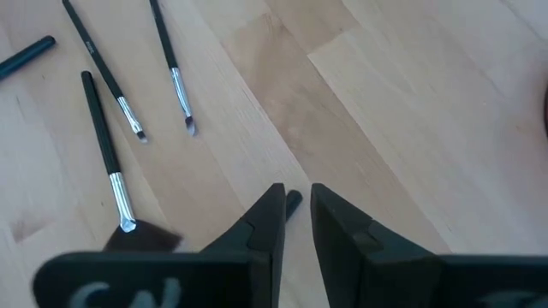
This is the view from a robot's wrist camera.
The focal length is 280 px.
Query: Sideways, where's the makeup brush near (163, 30) compared to the fingertips?
Result: Left by 96 mm
Query: Along the viewing direction, how far away is the thin dark brush handle near (94, 103)?
Result: 199 mm
Query: lateral offset of the thin dark brush handle near (94, 103) from the gripper fingers?
Result: Left by 141 mm
Query: Homework: in the wrist camera image, how far above or below the gripper axis is the thin dark brush handle near (94, 103)?
Result: Up by 20 mm
Query: How far does the arm still need to advance before the fingertips are even with the makeup brush near (163, 30)?
Result: 135 mm
